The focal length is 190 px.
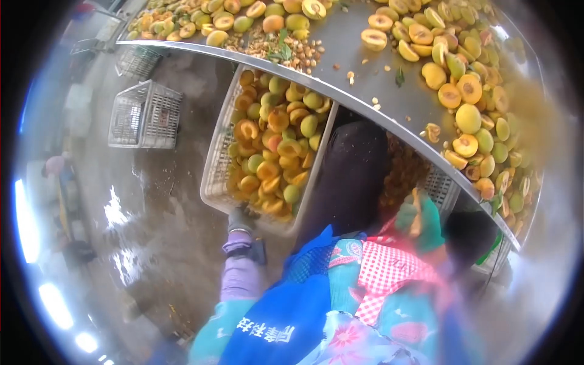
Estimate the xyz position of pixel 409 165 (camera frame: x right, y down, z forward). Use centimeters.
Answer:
(45.3, -6.4, 67.6)

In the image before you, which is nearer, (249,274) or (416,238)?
(416,238)

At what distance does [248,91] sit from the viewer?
0.59 metres

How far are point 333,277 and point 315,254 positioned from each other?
0.06 metres

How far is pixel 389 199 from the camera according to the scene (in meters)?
0.68

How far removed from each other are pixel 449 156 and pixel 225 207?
646mm

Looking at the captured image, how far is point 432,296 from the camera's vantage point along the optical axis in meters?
0.17

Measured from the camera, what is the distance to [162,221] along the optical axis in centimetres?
101.7

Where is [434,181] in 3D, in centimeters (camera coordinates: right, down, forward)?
(54.5, 0.2, 61.8)

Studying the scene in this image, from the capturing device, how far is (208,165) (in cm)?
57.3

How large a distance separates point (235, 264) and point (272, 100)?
480mm

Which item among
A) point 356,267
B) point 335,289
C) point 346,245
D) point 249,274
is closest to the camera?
point 335,289

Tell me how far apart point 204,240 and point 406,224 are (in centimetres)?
102.1

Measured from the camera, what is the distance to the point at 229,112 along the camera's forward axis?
0.57 meters

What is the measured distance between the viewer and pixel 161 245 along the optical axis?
104.5 centimetres

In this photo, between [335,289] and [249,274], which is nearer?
[335,289]

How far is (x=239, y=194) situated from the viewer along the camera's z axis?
2.243 ft

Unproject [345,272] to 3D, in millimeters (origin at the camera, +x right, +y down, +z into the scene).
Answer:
(62, 125, 229)

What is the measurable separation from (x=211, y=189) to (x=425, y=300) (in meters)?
0.69

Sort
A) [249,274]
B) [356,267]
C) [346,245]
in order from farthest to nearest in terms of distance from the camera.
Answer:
1. [249,274]
2. [346,245]
3. [356,267]

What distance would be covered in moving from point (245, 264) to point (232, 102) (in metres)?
0.50

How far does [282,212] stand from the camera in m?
0.60
